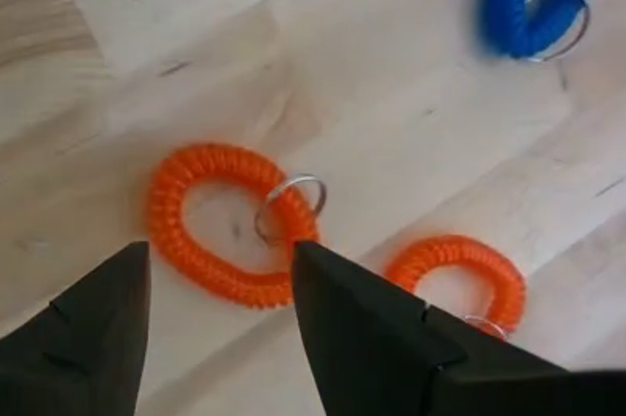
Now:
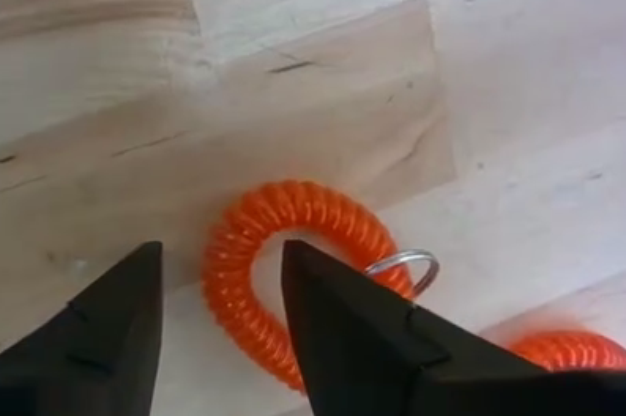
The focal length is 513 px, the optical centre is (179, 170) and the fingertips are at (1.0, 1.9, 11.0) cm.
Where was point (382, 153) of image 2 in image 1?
[260, 120]
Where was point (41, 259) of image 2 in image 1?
[11, 247]
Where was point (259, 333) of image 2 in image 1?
[199, 264]
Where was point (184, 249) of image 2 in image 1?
[126, 215]
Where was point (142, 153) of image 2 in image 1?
[79, 149]
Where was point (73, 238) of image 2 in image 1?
[35, 226]
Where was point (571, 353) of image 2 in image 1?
[439, 253]
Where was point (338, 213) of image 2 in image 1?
[235, 161]
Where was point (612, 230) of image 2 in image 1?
[455, 152]
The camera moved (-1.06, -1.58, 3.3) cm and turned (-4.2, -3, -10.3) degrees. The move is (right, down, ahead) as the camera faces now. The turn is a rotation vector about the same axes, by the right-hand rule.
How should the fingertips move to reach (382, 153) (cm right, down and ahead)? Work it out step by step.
Same point in image 1: (260, 120)
Lens distortion: small
Without the rotation = (260, 120) rotated by (4.2, 3, 10.3) degrees = (300, 99)
Disparity in x = 300 - 382 = -82 px
Pixels from centre = 300 - 179 = 121 px
Depth = (focal length × move right - pixels from centre × move ahead) / disparity = (513 × (-1.06) - 121 × 3.3) / (-82) = (-543.78 - 399.3) / (-82) = -943.08 / (-82) = 11.5 cm
Right of the camera = (x - centre x) × depth / focal length = (382 - 179) × 11.5 / 513 = 4.6 cm
Down from the camera = (y - centre y) × depth / focal length = (153 - 170) × 11.5 / 513 = -0.4 cm
Offset = (right, down, depth) - fingertips = (4.6, -0.4, 11.5) - (1.0, 1.9, 11.0) = (3.6, -2.3, 0.5) cm
Between the fingers? no
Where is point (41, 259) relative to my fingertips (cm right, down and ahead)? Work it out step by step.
Same point in image 1: (11, 247)
Lens distortion: small
Without the rotation = (11, 247) rotated by (4.2, 3, 10.3) degrees = (34, 180)
Disparity in y = 180 - 259 = -79 px
Pixels from centre = 180 - 170 = 10 px
Depth = (focal length × move down - pixels from centre × move ahead) / disparity = (513 × (-1.58) - 10 × 3.3) / (-79) = (-810.54 - 33) / (-79) = -843.54 / (-79) = 10.7 cm
Right of the camera = (x - centre x) × depth / focal length = (41 - 179) × 10.7 / 513 = -2.9 cm
Down from the camera = (y - centre y) × depth / focal length = (259 - 170) × 10.7 / 513 = 1.9 cm
Offset = (right, down, depth) - fingertips = (-2.9, 1.9, 10.7) - (1.0, 1.9, 11.0) = (-3.9, 0.0, -0.3) cm
Between the fingers? maybe
